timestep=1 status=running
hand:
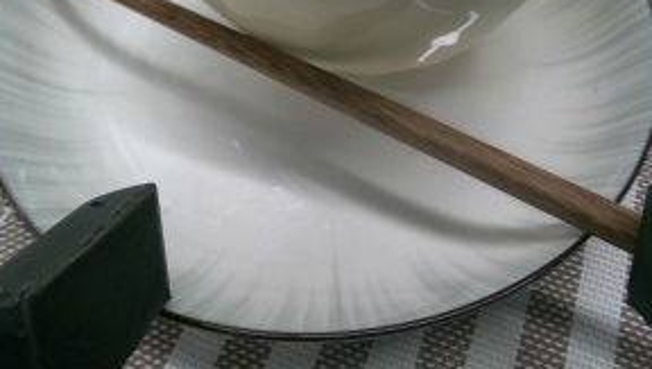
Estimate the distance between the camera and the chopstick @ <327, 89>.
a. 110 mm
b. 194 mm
a. 110 mm
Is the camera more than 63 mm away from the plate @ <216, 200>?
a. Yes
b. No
a. Yes
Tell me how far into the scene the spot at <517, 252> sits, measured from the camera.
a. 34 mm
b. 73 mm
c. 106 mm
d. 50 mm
c. 106 mm
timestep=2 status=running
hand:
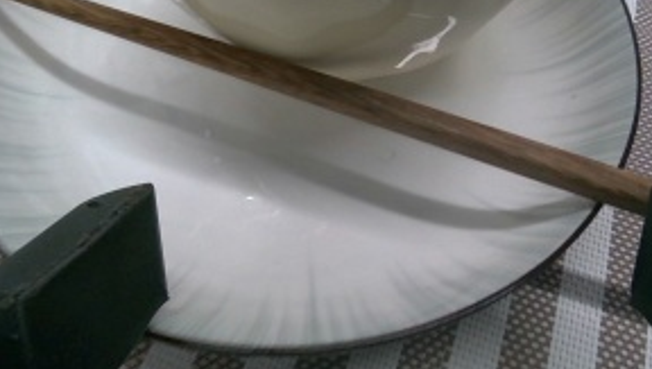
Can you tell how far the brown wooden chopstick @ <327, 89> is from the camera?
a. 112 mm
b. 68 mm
a. 112 mm
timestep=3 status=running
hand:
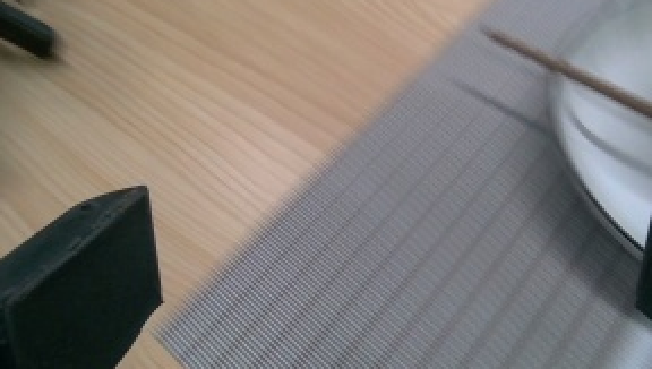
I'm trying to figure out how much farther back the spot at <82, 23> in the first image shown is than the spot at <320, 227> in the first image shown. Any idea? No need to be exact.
24 mm
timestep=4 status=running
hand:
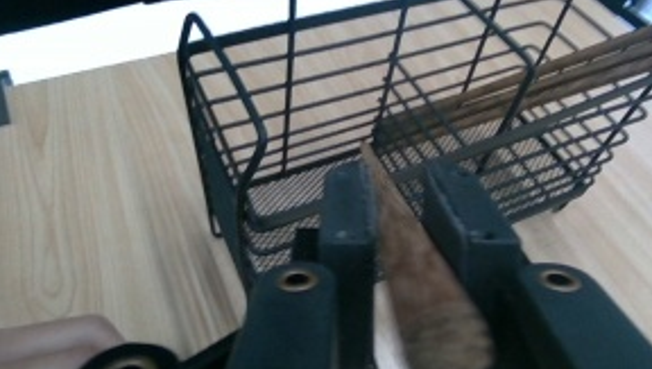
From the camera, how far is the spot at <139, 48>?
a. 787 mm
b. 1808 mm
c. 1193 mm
c. 1193 mm
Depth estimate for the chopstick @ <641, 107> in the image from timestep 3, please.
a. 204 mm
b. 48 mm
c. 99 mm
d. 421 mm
a. 204 mm
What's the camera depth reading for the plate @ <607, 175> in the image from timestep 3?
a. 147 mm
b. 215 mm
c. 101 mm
b. 215 mm
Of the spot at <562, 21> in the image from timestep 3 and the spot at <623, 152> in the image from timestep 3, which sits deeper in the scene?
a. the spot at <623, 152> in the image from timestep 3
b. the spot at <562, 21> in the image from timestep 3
b. the spot at <562, 21> in the image from timestep 3
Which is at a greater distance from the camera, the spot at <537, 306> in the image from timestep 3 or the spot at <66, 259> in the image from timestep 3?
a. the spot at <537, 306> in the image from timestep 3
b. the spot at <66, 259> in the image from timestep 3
a. the spot at <537, 306> in the image from timestep 3
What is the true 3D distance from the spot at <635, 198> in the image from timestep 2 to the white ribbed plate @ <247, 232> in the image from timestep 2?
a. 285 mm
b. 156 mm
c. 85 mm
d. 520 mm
c. 85 mm
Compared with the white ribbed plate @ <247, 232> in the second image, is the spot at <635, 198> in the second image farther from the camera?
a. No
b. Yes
a. No
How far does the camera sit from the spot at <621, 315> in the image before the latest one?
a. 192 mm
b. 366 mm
a. 192 mm
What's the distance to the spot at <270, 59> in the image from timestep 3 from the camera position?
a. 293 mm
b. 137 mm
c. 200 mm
a. 293 mm
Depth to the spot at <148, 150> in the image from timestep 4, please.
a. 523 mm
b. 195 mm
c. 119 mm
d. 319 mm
d. 319 mm
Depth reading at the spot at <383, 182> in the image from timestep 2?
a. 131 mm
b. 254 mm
a. 131 mm
